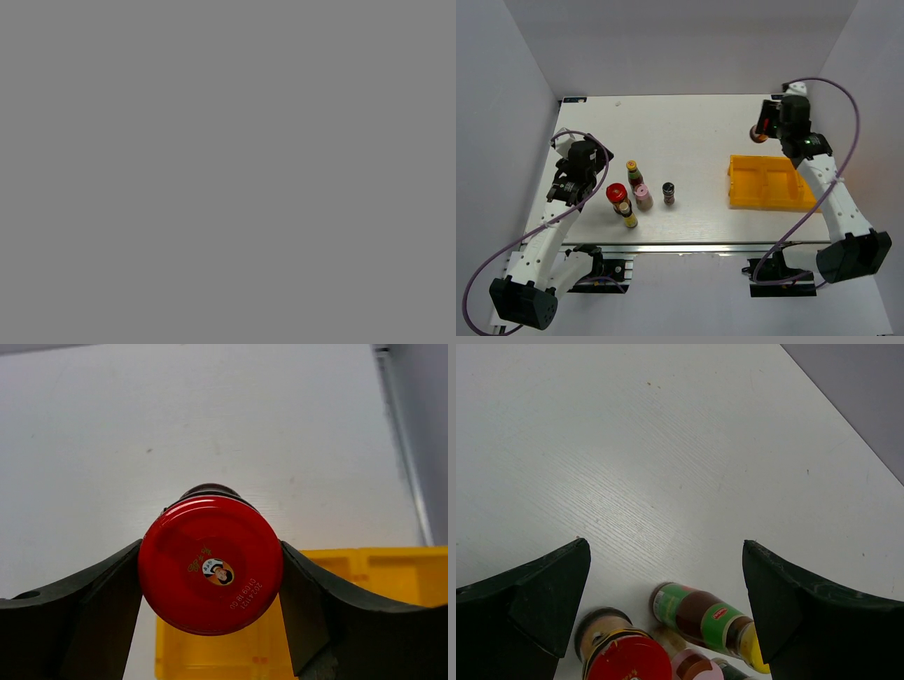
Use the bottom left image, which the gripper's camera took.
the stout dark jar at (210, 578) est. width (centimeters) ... 6.5
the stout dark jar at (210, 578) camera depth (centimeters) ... 12.2
